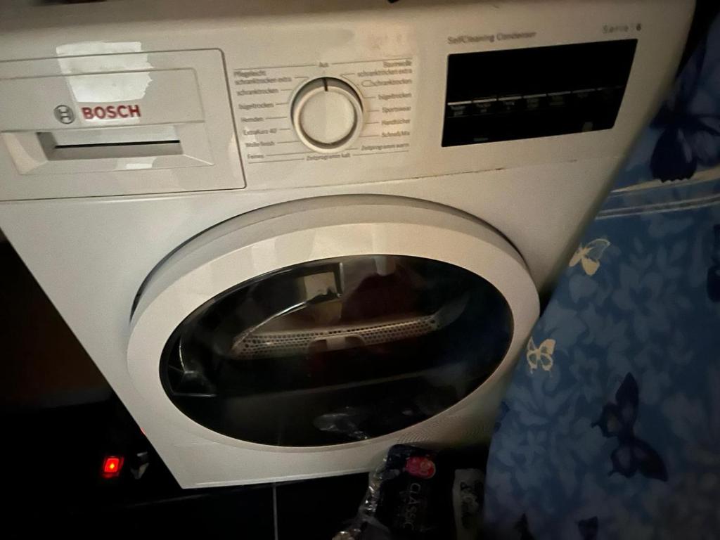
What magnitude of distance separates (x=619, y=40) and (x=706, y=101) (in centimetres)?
9

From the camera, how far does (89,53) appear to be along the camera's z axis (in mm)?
502

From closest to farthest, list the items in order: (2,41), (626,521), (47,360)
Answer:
(2,41)
(626,521)
(47,360)

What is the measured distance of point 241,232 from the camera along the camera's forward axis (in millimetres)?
604

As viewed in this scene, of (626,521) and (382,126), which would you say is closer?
(382,126)

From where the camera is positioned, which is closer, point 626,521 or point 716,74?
point 716,74

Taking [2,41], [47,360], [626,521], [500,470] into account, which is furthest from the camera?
[47,360]

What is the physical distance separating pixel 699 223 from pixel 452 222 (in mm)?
229

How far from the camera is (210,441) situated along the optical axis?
93cm

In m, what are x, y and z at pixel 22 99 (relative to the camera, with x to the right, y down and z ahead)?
(-0.29, -0.15, 0.52)

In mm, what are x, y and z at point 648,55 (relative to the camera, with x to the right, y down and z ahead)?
(272, -202, 571)

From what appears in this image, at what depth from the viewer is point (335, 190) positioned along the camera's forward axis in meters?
0.61

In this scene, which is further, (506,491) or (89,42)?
(506,491)

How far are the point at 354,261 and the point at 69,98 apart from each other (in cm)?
32

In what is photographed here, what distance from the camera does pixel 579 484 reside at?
0.77 m

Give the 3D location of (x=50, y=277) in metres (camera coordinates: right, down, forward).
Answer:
(-0.35, 0.01, 0.68)

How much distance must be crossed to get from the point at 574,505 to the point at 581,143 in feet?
1.55

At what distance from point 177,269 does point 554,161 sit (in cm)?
41

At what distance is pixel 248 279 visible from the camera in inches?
24.8

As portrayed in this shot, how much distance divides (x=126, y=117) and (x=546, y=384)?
1.86ft

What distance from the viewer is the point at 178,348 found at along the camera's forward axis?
0.74 metres

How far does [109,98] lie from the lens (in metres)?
0.52

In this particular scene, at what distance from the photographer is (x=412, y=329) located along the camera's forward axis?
849 mm
